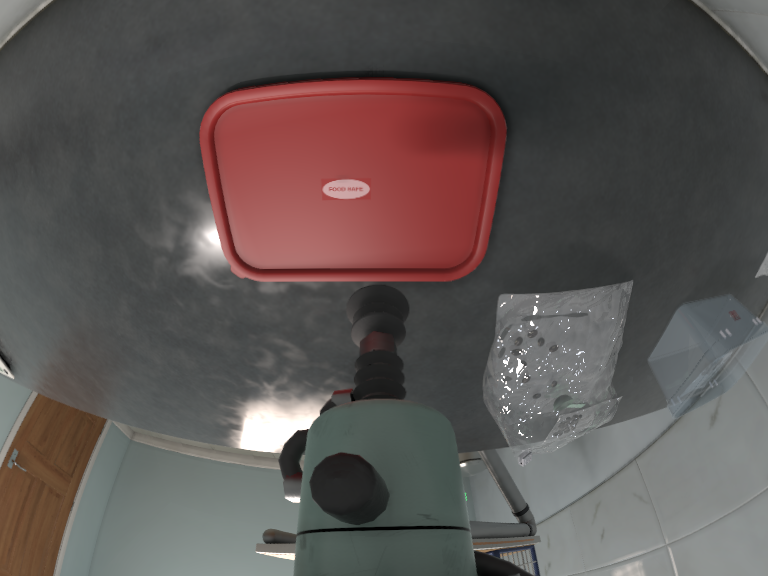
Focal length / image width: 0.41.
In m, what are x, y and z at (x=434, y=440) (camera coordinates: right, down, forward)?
(0.011, 0.033, 0.063)

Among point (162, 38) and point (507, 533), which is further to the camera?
point (507, 533)

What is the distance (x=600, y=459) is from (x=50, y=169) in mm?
1411

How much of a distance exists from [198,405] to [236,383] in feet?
0.319

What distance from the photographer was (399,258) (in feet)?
0.707

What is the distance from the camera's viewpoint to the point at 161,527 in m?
1.599

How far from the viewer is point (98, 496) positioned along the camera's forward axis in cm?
151.7

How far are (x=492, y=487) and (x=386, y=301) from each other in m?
2.196

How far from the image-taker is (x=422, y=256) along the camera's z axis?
0.705 feet

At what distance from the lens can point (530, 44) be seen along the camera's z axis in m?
0.134

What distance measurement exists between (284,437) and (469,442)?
0.844 ft

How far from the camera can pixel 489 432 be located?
1.272 ft

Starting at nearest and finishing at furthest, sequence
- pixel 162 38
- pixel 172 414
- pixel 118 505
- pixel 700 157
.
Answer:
1. pixel 162 38
2. pixel 700 157
3. pixel 172 414
4. pixel 118 505

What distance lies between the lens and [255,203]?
18.7 cm

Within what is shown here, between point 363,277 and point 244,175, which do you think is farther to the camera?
point 363,277

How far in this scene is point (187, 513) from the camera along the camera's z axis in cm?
176.8

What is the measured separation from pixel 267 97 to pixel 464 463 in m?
1.905

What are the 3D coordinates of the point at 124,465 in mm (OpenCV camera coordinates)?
(-2466, 1687, 1950)

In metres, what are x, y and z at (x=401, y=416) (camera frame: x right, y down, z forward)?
(0.004, 0.028, 0.065)

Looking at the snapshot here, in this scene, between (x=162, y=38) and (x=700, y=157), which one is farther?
(x=700, y=157)

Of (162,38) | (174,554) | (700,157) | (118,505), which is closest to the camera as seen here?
(162,38)

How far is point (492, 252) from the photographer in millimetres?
220

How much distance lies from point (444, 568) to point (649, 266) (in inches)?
12.55
